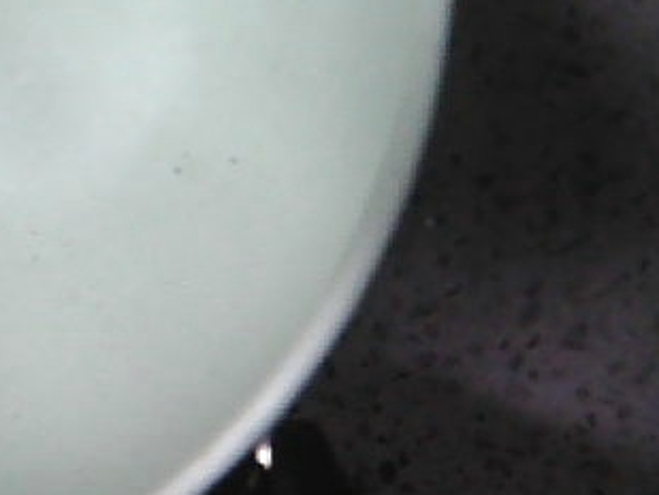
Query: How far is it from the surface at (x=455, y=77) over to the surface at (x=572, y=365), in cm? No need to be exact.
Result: ~4 centimeters.
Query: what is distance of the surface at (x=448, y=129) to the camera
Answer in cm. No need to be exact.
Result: ~15 centimeters.
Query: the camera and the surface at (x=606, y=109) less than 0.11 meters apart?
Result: No.
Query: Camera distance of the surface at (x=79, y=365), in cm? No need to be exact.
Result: ~13 centimeters.
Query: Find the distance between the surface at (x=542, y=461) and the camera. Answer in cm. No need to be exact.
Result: ~14 centimeters.
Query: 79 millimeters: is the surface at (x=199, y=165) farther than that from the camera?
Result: Yes.
